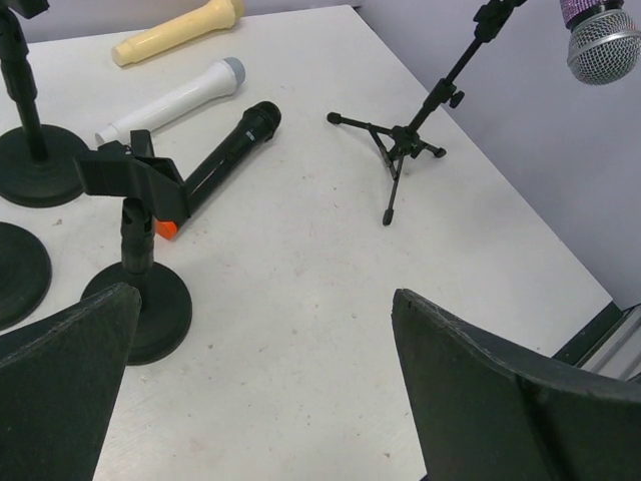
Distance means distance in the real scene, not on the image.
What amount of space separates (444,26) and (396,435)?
691 millimetres

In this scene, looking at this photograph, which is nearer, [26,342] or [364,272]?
[26,342]

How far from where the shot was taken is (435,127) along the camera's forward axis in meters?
0.760

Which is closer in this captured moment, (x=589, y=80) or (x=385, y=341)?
(x=589, y=80)

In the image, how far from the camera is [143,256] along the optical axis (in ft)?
1.025

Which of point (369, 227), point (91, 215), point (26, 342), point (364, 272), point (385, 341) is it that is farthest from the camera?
point (369, 227)

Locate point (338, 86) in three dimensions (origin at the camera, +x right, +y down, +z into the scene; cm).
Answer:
(2.8, -25.5, 72.7)

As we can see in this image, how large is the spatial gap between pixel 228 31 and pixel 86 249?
448 mm

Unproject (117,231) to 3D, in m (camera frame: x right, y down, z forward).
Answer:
(-0.225, -0.010, 0.461)

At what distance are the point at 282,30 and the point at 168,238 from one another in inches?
18.45

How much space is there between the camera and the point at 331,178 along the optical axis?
0.616m

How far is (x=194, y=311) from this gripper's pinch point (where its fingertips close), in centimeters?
32.7

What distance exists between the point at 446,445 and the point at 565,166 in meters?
0.743

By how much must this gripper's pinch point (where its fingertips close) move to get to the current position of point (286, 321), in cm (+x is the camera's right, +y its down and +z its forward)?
(-1.8, 7.1, 33.5)

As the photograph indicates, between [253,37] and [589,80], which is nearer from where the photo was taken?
[589,80]

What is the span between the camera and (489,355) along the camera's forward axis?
8.9cm

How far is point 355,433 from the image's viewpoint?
0.448m

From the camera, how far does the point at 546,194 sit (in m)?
0.769

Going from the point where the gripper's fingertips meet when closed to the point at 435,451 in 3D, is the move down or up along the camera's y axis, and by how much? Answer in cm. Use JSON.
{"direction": "down", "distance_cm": 3.4}

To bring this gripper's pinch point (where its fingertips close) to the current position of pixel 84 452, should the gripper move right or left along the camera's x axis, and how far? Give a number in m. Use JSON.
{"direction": "left", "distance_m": 0.041}

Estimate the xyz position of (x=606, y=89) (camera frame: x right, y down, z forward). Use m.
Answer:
(0.405, -0.214, 0.656)

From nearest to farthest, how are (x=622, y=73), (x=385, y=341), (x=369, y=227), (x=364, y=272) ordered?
(x=622, y=73) → (x=385, y=341) → (x=364, y=272) → (x=369, y=227)

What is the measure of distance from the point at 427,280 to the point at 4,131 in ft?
1.801

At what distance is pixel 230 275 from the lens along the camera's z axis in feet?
1.596

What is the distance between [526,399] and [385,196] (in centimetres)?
57.4

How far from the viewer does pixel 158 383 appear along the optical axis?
40.1cm

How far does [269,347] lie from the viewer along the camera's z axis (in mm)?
461
